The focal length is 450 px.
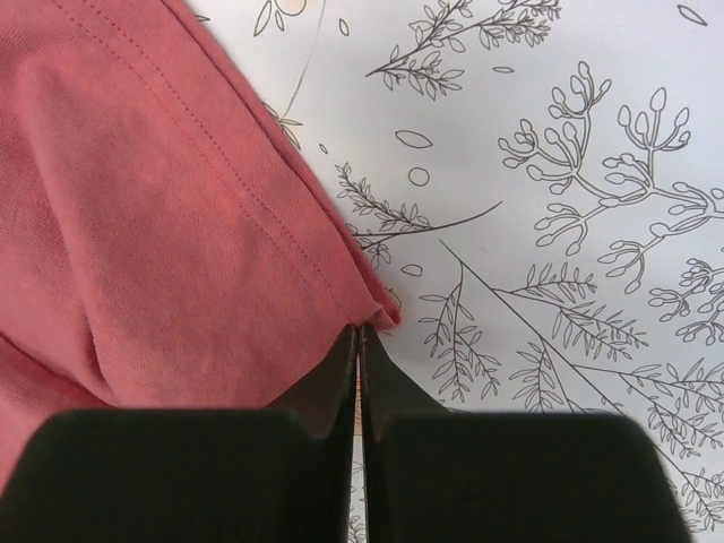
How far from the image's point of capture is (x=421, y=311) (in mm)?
152

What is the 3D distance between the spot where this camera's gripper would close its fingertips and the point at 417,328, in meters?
0.021

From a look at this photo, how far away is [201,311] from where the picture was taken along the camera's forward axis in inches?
5.70

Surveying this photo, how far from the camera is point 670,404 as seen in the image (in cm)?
15.4

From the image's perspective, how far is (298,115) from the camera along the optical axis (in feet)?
0.445

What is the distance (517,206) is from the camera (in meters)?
0.138

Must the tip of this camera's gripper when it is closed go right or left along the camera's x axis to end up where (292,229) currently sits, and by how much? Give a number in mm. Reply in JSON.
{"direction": "left", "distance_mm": 21}

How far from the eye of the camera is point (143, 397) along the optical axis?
0.461ft

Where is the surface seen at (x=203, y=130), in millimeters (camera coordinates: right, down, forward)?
(-49, -44, 135)

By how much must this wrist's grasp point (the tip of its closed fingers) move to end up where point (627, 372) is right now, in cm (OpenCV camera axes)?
(9.3, 1.4, 0.3)

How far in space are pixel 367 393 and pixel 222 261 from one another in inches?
3.02

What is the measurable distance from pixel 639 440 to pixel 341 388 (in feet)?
0.209

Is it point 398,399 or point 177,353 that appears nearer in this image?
point 398,399

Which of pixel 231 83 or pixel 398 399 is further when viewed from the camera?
pixel 231 83

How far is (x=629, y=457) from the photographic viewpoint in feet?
0.104

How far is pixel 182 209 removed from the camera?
140 mm

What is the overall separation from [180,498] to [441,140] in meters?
0.124

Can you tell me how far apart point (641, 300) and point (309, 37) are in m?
0.132

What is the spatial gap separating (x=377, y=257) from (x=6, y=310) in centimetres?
12.5

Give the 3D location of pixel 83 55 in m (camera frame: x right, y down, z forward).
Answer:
(-0.083, -0.065, 0.130)

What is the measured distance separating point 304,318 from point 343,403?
6.9 centimetres

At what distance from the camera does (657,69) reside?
0.122 meters

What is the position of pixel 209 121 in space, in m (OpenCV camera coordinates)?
(-0.046, -0.047, 0.134)

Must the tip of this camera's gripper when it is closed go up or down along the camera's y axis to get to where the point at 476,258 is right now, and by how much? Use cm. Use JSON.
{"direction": "up", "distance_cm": 2.5}

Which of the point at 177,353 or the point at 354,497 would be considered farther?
the point at 177,353
